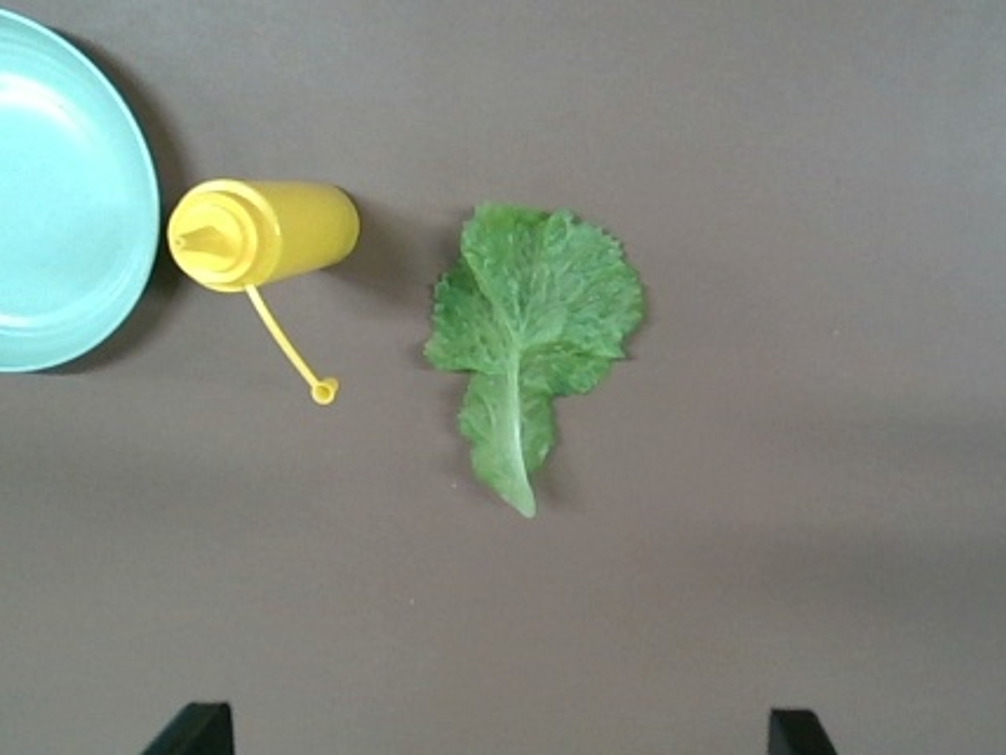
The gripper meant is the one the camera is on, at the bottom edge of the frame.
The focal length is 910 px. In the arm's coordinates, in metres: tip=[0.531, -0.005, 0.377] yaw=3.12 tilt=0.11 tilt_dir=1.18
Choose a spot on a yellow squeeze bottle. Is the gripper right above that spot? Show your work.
Yellow squeeze bottle: at (243, 236)
Spot straight below the gripper: (569, 364)
Error right in the picture: about -0.130 m
Error up in the picture: about 0.081 m
Picture right, in the arm's axes = (cos(yaw), sin(yaw)) = (cos(3.12), sin(3.12)) = (-1.000, 0.022)
Picture up, in the arm's axes = (-sin(yaw), cos(yaw)) = (-0.022, -1.000)
Move = error right * picture right + error up * picture up = -0.130 * (-1.000, 0.022) + 0.081 * (-0.022, -1.000) = (0.128, -0.084) m
New position = tip + move = (0.531, -0.005) + (0.128, -0.084) = (0.659, -0.089) m
Length of the move = sqrt(0.128^2 + (-0.084)^2) = 0.153 m
Lined up (within 0.02 m)? 0.153 >= 0.02, so no
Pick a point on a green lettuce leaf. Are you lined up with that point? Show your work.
Green lettuce leaf: at (541, 299)
Spot straight below the gripper: (569, 364)
Error right in the picture: about -0.015 m
Error up in the picture: about 0.040 m
Picture right, in the arm's axes = (cos(yaw), sin(yaw)) = (cos(3.12), sin(3.12)) = (-1.000, 0.022)
Picture up, in the arm's axes = (-sin(yaw), cos(yaw)) = (-0.022, -1.000)
Move = error right * picture right + error up * picture up = -0.015 * (-1.000, 0.022) + 0.040 * (-0.022, -1.000) = (0.014, -0.040) m
New position = tip + move = (0.531, -0.005) + (0.014, -0.040) = (0.545, -0.045) m
Length of the move = sqrt(0.014^2 + (-0.040)^2) = 0.042 m
Lined up (within 0.02 m)? 0.042 >= 0.02, so no
